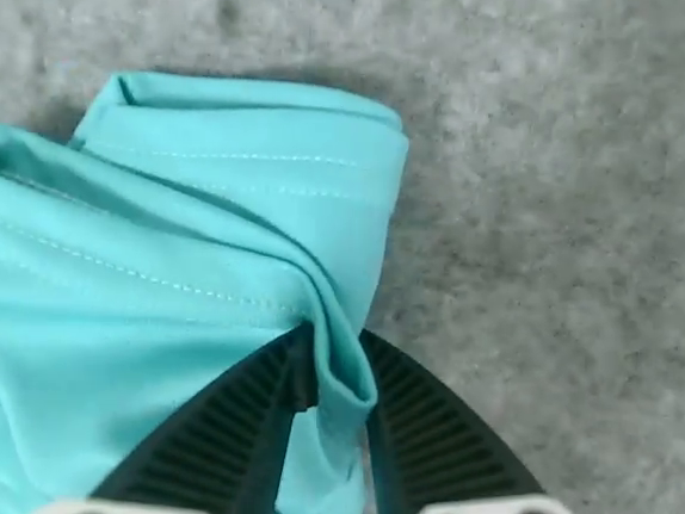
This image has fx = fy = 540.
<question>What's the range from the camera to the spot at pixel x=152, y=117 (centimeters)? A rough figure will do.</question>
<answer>12 centimeters</answer>
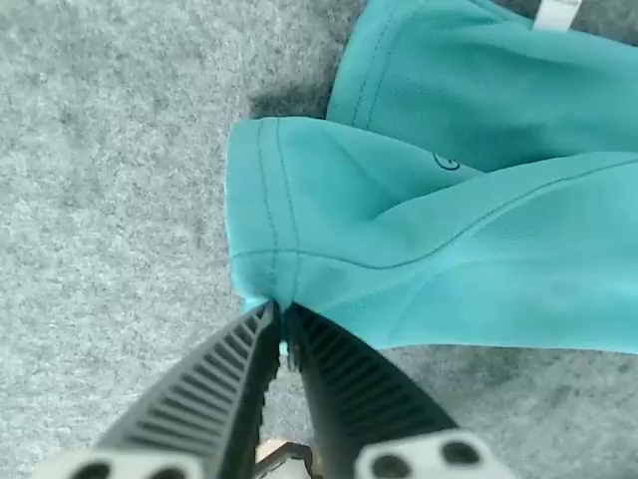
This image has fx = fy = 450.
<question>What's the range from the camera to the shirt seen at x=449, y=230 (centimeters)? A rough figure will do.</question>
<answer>15 centimeters</answer>
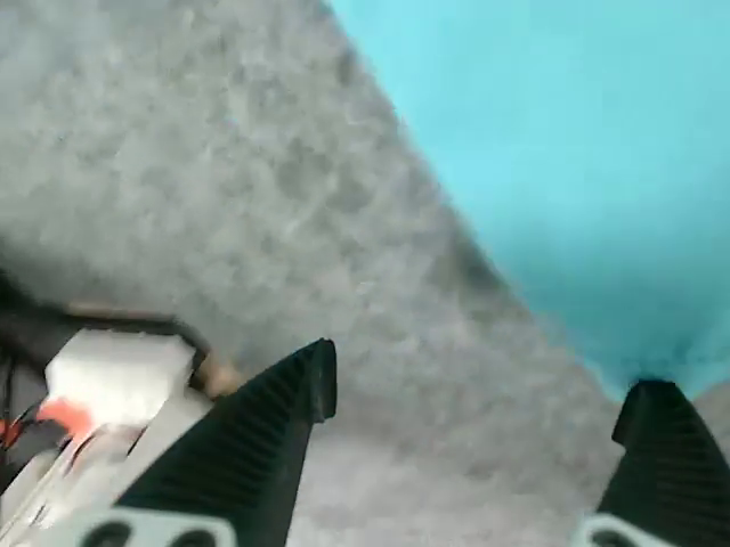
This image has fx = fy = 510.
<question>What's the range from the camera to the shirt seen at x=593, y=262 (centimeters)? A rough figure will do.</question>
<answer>12 centimeters</answer>
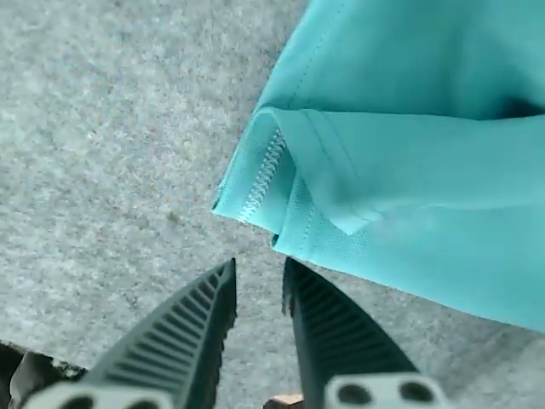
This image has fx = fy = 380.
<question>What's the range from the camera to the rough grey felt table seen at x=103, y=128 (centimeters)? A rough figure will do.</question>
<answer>14 centimeters</answer>
